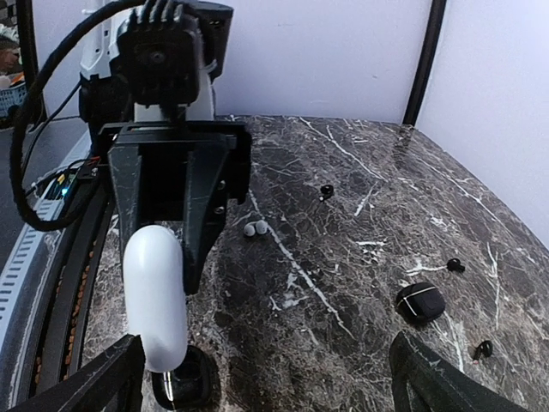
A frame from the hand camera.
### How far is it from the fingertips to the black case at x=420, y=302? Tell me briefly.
The straight-line distance between the gripper tips and the black case at x=420, y=302 is 0.222 m.

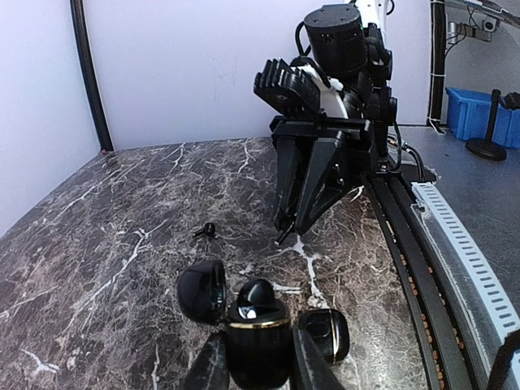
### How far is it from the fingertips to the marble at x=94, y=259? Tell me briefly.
The straight-line distance between the gripper tips and the marble at x=94, y=259 is 0.340 m.

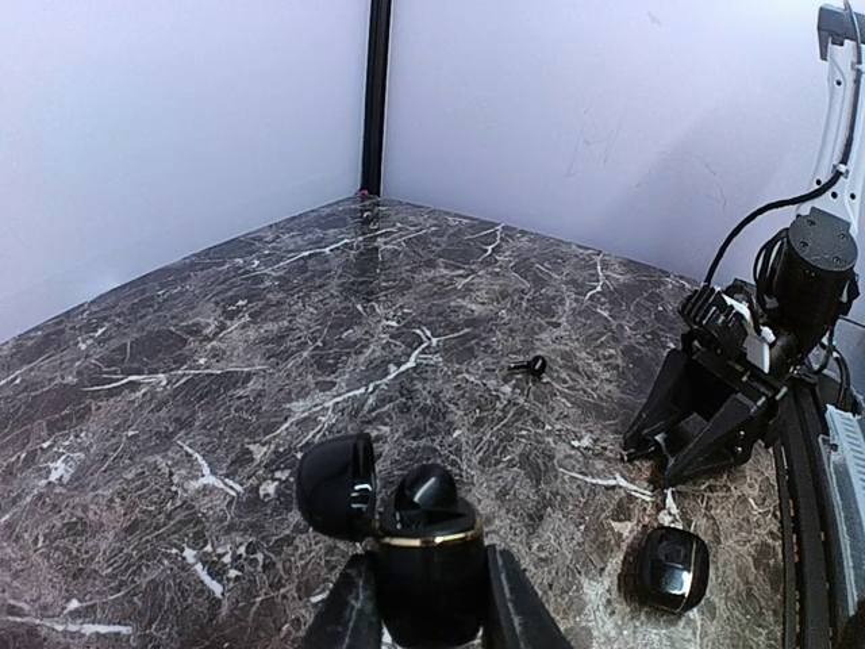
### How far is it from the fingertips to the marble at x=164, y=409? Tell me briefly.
The straight-line distance between the gripper tips and the marble at x=164, y=409 is 0.300 m.

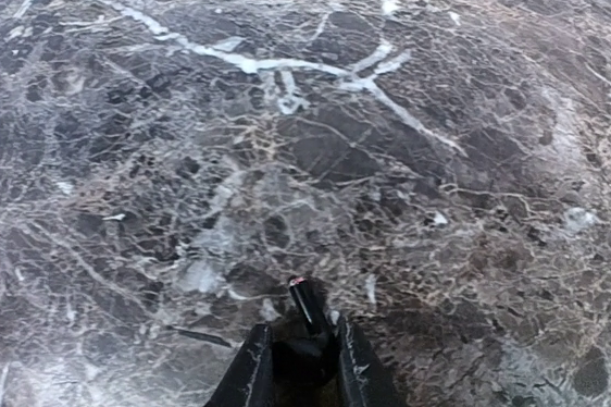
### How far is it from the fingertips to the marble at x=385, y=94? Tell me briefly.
The straight-line distance between the gripper tips and the marble at x=385, y=94 is 0.089 m.

